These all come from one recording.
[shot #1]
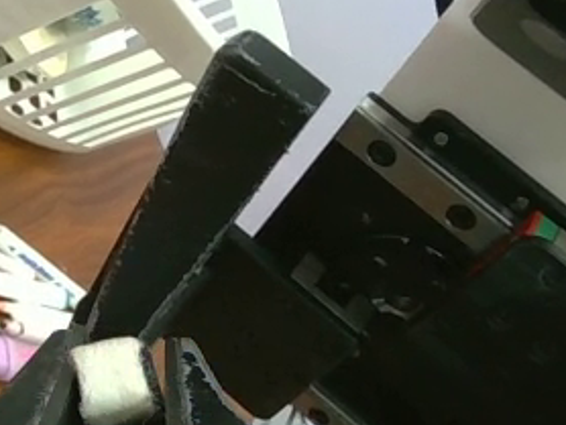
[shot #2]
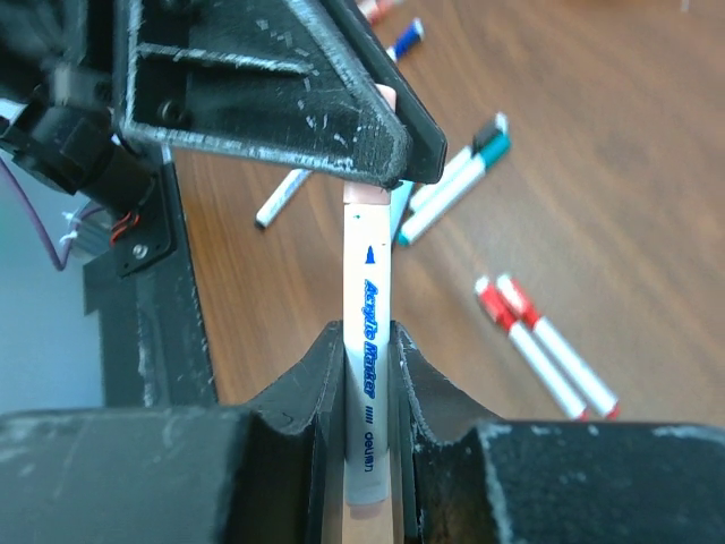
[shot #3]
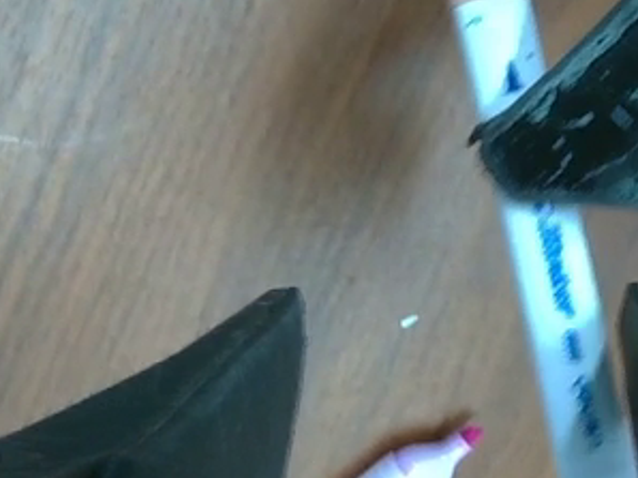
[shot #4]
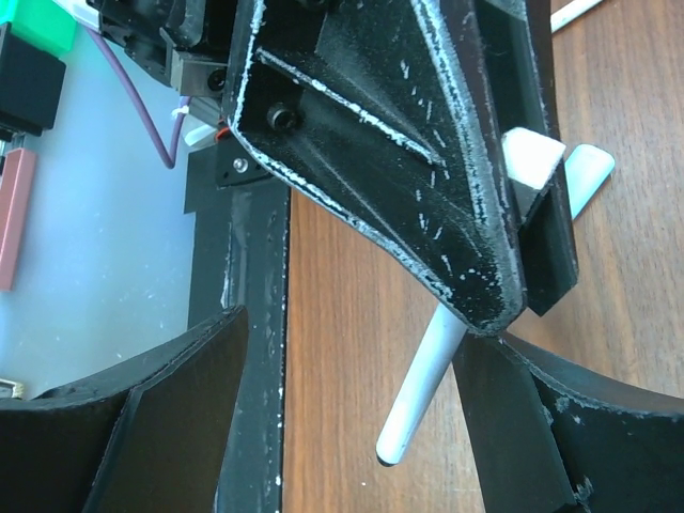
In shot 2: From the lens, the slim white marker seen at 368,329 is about 5in away.
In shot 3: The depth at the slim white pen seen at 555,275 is 5in.
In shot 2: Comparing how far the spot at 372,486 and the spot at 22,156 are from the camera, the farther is the spot at 22,156.
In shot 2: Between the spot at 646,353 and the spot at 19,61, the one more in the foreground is the spot at 19,61.
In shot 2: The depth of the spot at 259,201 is 17in.
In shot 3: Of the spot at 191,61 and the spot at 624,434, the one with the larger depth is the spot at 191,61.
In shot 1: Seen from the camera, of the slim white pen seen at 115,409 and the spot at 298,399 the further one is the spot at 298,399.
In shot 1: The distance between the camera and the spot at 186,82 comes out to 18in.
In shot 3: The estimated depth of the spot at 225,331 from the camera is 5in.
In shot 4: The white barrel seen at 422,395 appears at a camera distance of 5in.
